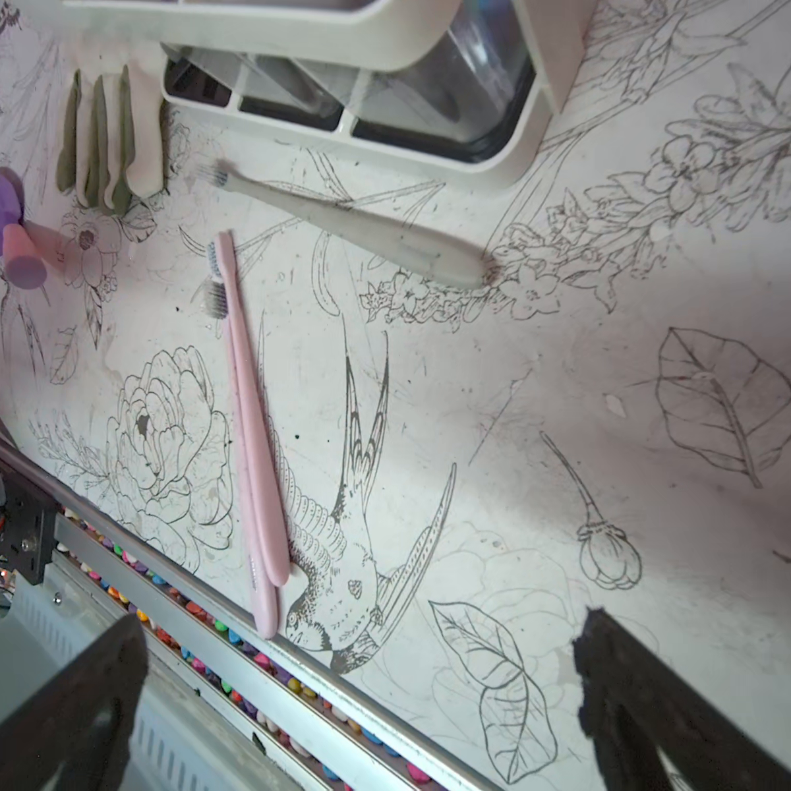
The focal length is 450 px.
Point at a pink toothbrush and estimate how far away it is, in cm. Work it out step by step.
Location: (268, 509)
Opposite edges: (215, 242), (280, 586)
Apparent size = √((280 - 215)² + (586 - 242)²) = 350 px
True size ≈ 17.7 cm
Distance = focal length · true size / apparent size = 450 · 17.7 / 350 = 22.8 cm
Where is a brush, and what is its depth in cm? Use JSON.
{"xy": [422, 251], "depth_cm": 18.4}
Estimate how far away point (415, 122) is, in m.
0.165
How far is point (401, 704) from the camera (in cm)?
19.8
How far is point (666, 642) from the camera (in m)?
0.146
